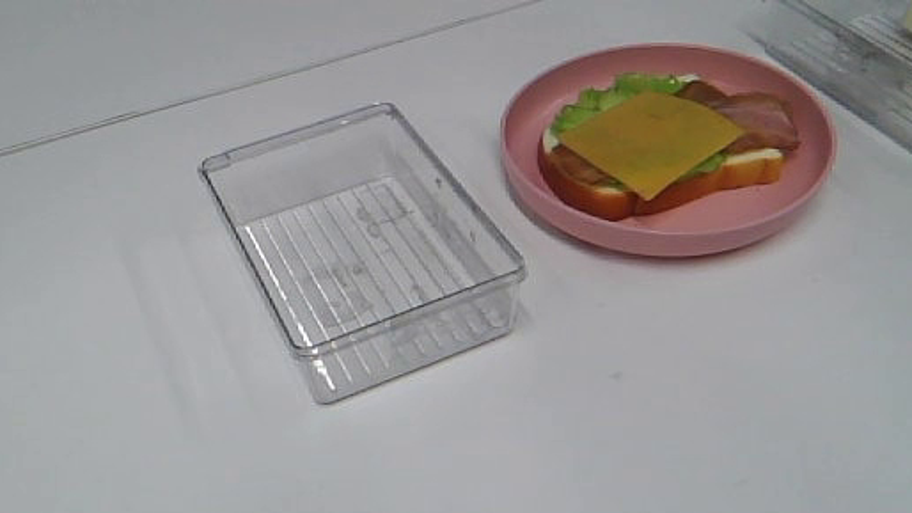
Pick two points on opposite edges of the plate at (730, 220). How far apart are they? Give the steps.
True span ≈ 20.5 cm
Edge pixels: (503, 150), (834, 150)
Span in the image = 834 − 503 = 331 px
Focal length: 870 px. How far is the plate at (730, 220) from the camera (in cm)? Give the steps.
Distance = focal length × true span / span in the image = 870 × 20.5 / 331 = 53.9 cm
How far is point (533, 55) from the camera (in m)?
0.699
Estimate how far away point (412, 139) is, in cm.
55.1
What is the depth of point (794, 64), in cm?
65.3
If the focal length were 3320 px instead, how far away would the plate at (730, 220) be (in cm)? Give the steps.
Distance = focal length × true span / span in the image = 3320 × 20.5 / 331 = 205.6 cm
